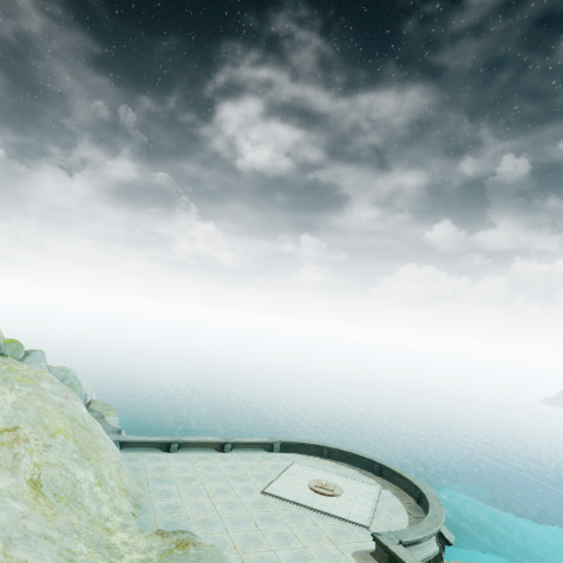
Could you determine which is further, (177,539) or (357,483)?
(357,483)

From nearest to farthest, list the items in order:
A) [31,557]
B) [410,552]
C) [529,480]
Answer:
[31,557]
[410,552]
[529,480]

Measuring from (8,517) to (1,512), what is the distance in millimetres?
251

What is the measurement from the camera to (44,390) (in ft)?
59.6

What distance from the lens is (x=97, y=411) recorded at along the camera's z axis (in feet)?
82.7

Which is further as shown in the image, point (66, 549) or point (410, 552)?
point (410, 552)

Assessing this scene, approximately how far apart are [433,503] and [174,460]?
14834 millimetres

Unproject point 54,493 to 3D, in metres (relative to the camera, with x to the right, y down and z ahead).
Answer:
(-8.78, 8.23, 13.25)

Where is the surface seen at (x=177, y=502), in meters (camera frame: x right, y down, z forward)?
(-5.16, 10.88, 17.43)

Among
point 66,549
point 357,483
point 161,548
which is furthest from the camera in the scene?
point 357,483

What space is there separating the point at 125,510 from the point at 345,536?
393 inches

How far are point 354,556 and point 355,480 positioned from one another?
8.18 metres

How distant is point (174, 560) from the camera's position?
41.6 feet

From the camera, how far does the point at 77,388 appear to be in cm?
2622

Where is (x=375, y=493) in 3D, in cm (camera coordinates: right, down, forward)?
(536, 1250, 2198)

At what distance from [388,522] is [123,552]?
13084 mm

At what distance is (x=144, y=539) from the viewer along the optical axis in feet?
45.1

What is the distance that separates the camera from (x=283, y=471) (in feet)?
75.8

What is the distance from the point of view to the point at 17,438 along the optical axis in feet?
44.3

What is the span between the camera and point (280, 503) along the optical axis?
1909 cm

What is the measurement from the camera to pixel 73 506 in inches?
529

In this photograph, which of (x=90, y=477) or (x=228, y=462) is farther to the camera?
(x=228, y=462)

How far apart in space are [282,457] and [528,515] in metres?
60.9
